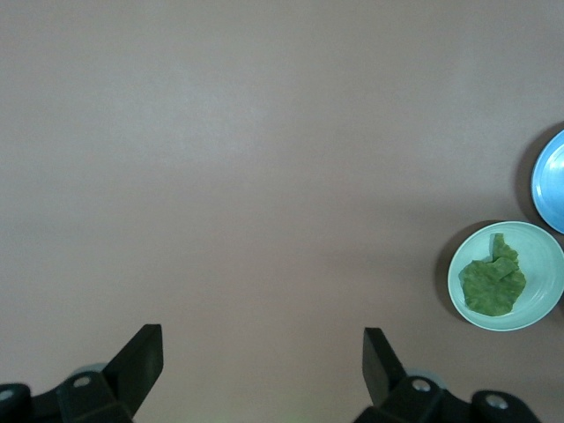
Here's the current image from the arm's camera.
The spot at pixel (x=77, y=204) has a depth from the camera of 631 mm.
The straight-line distance between the spot at pixel (x=77, y=204) and the spot at pixel (x=395, y=299) is 617 mm.
As the crow flies, the spot at pixel (x=360, y=79) to the spot at pixel (x=474, y=172) is 253 mm.
Measured from the camera, the spot at pixel (x=170, y=336) is 665 mm away.
The 3D distance between the spot at pixel (x=437, y=14) and the spot at pixel (x=130, y=138) comes to 559 mm.
The range from the camera to the spot at pixel (x=437, y=14) is 550 mm.
